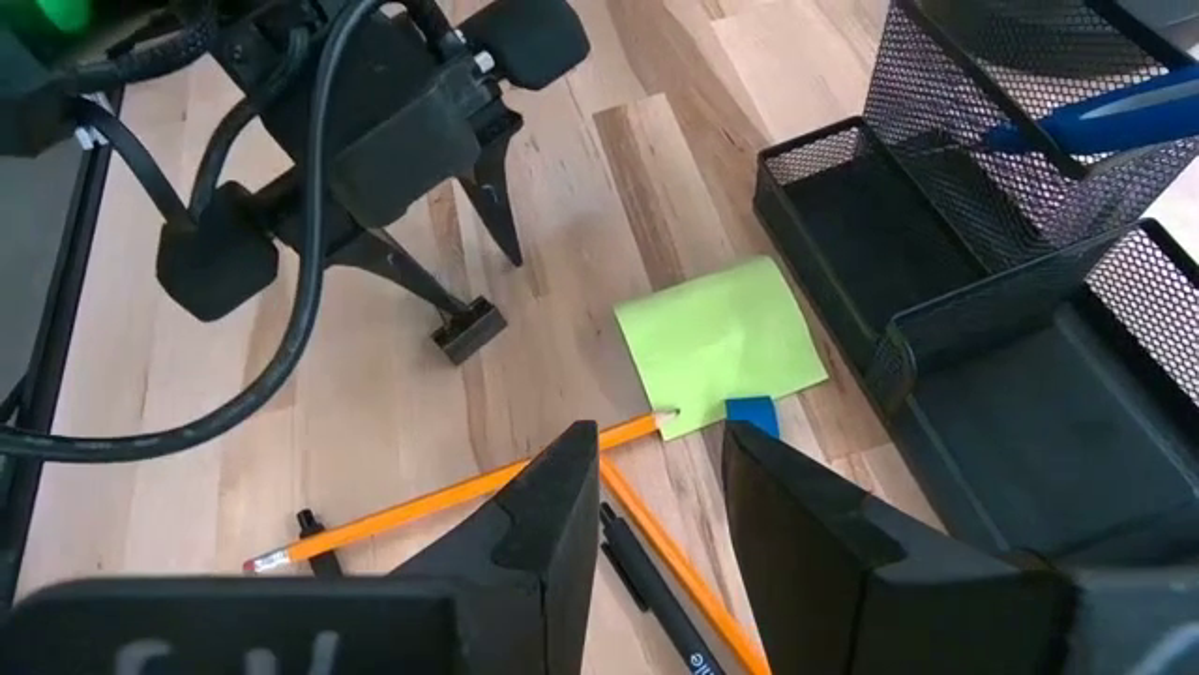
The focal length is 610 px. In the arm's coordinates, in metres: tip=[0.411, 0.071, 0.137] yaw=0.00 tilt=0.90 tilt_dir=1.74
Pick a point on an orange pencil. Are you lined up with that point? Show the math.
Orange pencil: pixel (639, 428)
Where the gripper would land if it went straight down: (716, 572)
Offset right in the image ≈ -0.027 m
Offset up in the image ≈ 0.056 m
Image right, in the arm's axes = (cos(yaw), sin(yaw)) = (cos(0.00), sin(0.00)) = (1.000, 0.000)
Image up, in the arm's axes = (-sin(yaw), cos(yaw)) = (0.000, 1.000)
Move = offset right × image right + offset up × image up = -0.027 × (1.000, 0.000) + 0.056 × (0.000, 1.000) = (-0.027, 0.056) m
New position = tip + move = (0.411, 0.071) + (-0.027, 0.056) = (0.384, 0.127) m
Length of the move = √((-0.027)² + 0.056²) = 0.062 m
Lined up (within 0.02 m)? 0.062 ≥ 0.02, so no
